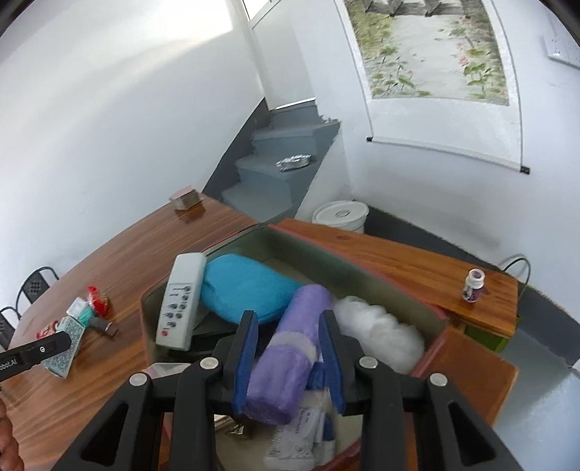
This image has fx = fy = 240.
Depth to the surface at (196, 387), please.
roughly 5.8 cm
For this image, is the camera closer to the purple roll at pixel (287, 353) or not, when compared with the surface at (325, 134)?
yes
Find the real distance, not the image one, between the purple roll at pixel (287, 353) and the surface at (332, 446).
roughly 7.0 cm
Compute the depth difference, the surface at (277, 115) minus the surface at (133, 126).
roughly 48.5 cm
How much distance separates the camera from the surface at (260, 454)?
roughly 11.6 cm
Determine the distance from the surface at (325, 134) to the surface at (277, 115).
roughly 83.5 cm
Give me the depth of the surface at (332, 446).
roughly 10.1 cm
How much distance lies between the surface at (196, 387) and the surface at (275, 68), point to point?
roughly 212.5 cm
